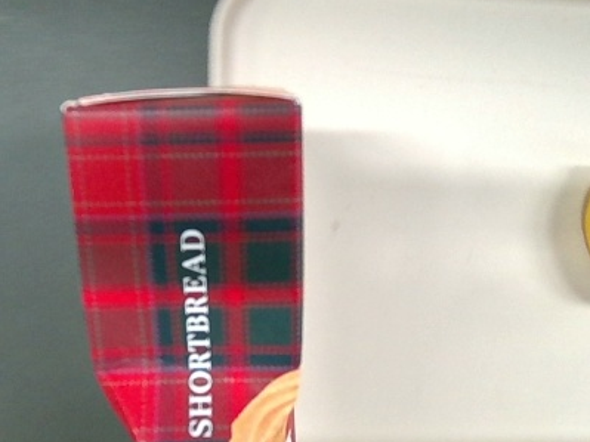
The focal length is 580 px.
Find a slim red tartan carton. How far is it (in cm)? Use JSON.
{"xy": [188, 173], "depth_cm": 9.3}
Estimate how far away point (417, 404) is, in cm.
33.6
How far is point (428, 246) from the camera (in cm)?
31.6
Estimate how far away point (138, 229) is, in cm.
9.5
